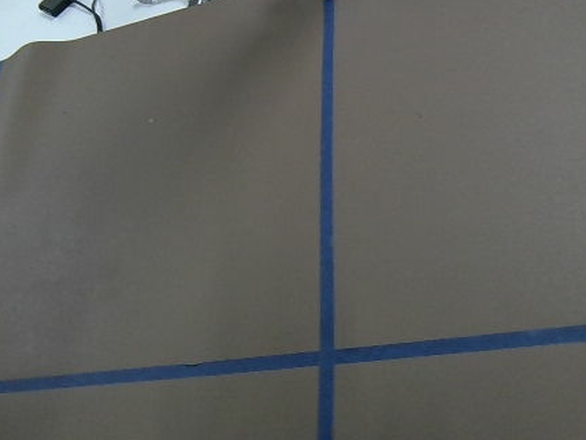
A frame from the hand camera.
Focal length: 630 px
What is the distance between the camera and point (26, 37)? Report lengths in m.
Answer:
About 0.936 meters.
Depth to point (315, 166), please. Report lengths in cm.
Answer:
Close to 49.2 centimeters.
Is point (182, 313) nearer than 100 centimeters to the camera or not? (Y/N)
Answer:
Y
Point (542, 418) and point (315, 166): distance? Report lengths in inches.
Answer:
Around 9.5 inches, point to point.
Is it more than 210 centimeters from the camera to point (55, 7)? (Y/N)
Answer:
N
